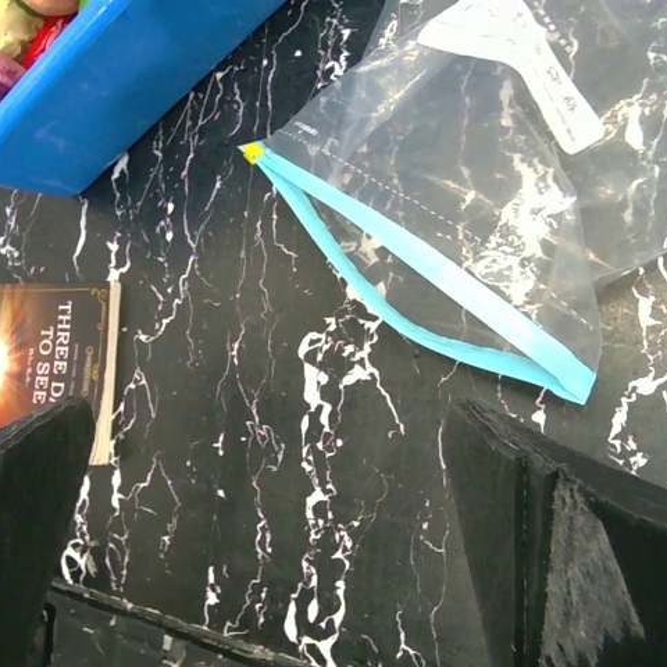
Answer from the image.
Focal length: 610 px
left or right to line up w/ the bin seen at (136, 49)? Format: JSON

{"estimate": "left"}

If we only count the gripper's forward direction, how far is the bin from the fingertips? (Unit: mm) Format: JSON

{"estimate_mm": 303}

